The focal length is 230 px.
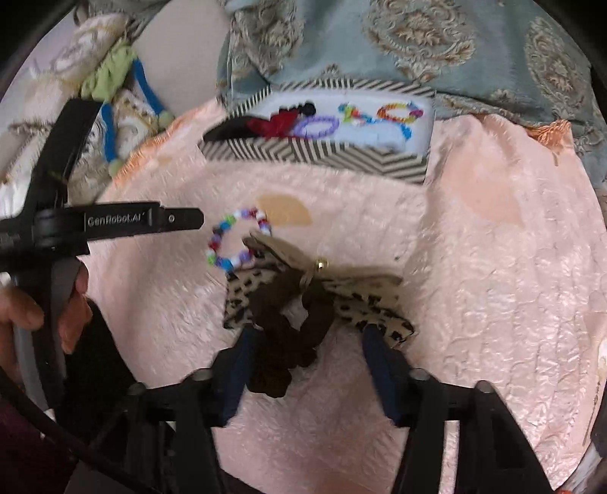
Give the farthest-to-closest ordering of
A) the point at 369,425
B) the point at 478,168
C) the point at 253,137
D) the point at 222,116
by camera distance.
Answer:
the point at 222,116
the point at 253,137
the point at 478,168
the point at 369,425

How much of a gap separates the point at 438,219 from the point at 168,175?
407 mm

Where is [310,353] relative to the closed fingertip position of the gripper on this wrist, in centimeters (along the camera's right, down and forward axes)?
(0.2, 1.4, 0.7)

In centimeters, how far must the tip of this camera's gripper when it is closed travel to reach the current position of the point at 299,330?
2.1

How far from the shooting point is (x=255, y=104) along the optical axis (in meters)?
0.37

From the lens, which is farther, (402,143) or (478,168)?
(402,143)

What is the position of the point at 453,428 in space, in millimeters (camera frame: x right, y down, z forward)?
(91, 98, 98)

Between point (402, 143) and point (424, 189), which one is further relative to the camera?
point (402, 143)

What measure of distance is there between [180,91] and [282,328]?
0.86 metres

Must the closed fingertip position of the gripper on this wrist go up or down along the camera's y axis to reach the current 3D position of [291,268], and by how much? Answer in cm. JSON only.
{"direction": "up", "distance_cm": 3.7}

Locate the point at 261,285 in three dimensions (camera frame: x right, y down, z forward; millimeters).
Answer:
(-32, 11, 168)

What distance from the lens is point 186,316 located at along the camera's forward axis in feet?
0.60

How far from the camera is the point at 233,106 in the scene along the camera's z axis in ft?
1.38

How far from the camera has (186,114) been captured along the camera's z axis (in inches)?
20.43

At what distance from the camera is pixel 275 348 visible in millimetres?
131

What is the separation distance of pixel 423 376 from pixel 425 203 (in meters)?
0.17

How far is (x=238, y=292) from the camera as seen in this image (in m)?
0.17

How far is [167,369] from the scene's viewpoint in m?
0.16

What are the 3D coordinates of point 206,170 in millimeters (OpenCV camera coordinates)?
(-149, -149, 308)

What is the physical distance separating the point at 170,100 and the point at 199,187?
674 millimetres

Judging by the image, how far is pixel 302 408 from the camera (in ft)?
0.42

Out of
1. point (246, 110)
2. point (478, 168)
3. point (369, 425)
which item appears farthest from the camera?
point (246, 110)

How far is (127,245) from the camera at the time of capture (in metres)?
0.26

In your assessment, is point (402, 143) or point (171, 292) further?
point (402, 143)

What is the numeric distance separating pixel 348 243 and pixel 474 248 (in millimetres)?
108

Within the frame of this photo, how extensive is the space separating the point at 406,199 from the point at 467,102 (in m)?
0.28

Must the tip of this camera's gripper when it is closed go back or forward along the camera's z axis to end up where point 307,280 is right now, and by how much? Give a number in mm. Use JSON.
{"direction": "forward", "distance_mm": 22}
